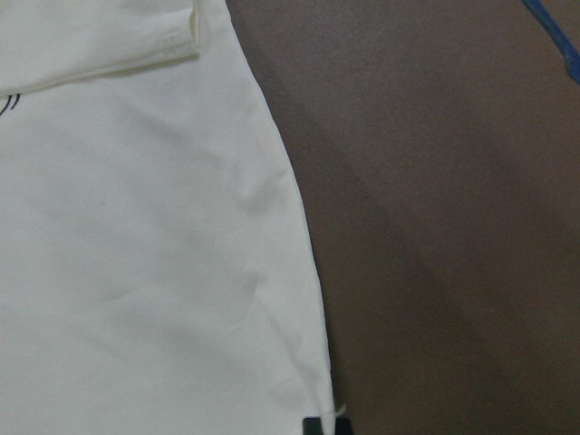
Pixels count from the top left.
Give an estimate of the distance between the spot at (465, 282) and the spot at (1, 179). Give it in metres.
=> 0.274
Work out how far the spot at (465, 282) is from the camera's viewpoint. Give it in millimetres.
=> 186
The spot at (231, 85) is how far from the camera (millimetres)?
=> 240
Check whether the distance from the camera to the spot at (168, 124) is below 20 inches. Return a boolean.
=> true
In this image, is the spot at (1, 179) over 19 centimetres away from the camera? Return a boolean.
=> true
